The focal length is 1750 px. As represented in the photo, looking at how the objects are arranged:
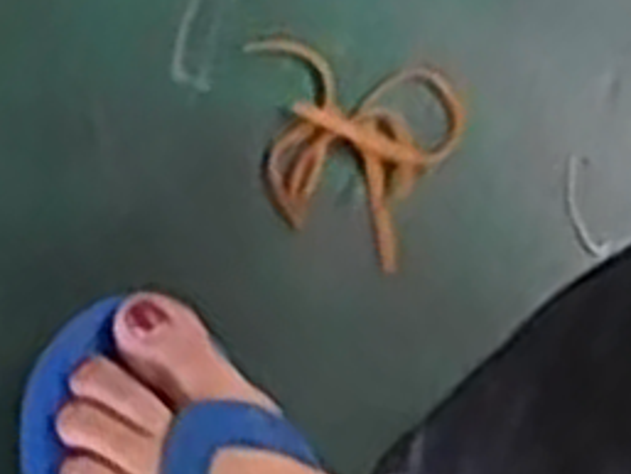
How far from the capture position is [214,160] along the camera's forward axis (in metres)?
0.694

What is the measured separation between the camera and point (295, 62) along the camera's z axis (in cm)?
70.0

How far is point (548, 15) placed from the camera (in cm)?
71.8

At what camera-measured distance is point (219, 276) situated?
0.688 meters

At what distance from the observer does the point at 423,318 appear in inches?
27.15

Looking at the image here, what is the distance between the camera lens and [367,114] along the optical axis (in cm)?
69.6

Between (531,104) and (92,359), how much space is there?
0.205m

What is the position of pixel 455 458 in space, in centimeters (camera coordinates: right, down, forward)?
(3.3, 5.2, 42.2)

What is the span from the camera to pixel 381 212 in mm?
695

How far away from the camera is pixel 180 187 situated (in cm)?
69.2

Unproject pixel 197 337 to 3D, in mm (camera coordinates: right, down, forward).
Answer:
(-43, 37, 645)

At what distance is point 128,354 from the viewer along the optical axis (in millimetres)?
643

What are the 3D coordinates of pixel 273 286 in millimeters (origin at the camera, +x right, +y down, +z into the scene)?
(-16, 19, 689)

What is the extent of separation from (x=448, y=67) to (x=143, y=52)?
0.400 ft
